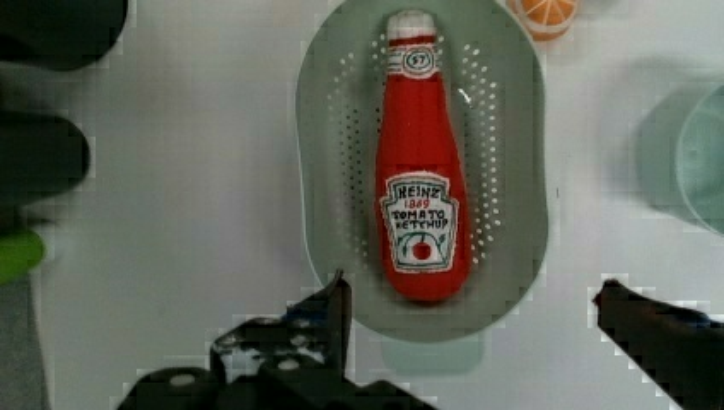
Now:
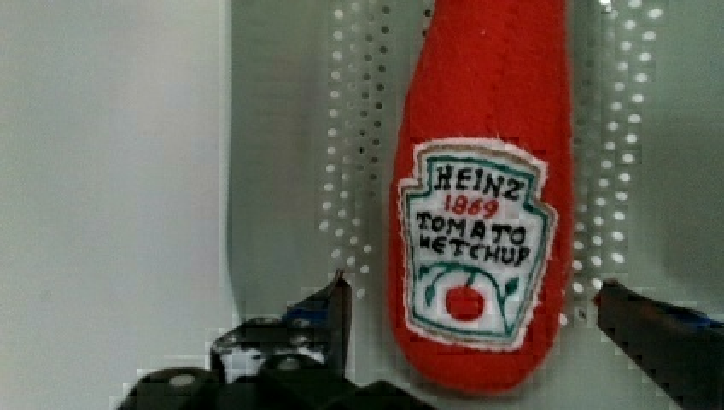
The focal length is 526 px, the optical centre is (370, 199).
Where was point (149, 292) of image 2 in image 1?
[277, 253]
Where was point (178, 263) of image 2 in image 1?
[288, 237]
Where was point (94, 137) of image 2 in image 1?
[237, 182]
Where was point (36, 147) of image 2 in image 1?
[211, 192]
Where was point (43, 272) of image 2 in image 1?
[227, 251]
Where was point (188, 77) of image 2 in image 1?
[277, 145]
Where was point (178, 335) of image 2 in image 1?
[295, 271]
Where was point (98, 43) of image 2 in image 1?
[230, 135]
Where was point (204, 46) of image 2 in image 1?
[281, 128]
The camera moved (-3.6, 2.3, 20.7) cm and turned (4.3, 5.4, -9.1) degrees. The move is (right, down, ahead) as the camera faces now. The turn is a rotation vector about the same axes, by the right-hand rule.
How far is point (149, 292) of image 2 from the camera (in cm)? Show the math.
In image 1: (277, 253)
Lens distortion: small
Corrected for the turn = (277, 253) rotated by (-4.3, -5.4, 9.1) degrees = (213, 275)
Disparity in x = 213 - 149 = 64 px
Pixels from centre = 213 - 370 = -157 px
Depth = (focal length * move right - pixels from centre * move ahead) / disparity = (526 * (-3.6) - (-157) * 20.7) / 64 = (-1893.6 - (-3249.9)) / 64 = 1356.3 / 64 = 21.2 cm
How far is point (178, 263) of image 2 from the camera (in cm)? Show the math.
In image 1: (288, 237)
Lens distortion: small
Corrected for the turn = (288, 237) rotated by (-4.3, -5.4, 9.1) degrees = (227, 260)
Disparity in x = 227 - 178 = 49 px
Pixels from centre = 227 - 370 = -143 px
Depth = (focal length * move right - pixels from centre * move ahead) / disparity = (526 * (-3.6) - (-143) * 20.7) / 49 = (-1893.6 - (-2960.1)) / 49 = 1066.5 / 49 = 21.8 cm
